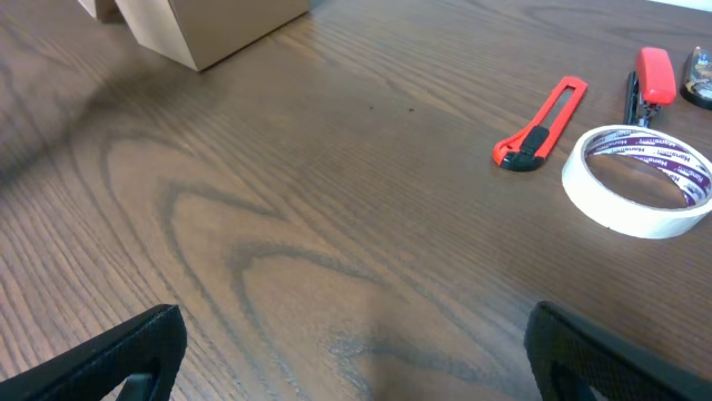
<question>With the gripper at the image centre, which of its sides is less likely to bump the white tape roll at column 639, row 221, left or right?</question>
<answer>left</answer>
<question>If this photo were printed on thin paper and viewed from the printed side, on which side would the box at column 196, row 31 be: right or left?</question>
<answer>left</answer>
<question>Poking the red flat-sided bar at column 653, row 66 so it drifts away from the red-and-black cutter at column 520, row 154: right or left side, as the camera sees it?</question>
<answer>left</answer>
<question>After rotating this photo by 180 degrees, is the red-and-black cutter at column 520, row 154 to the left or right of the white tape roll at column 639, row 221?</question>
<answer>right</answer>
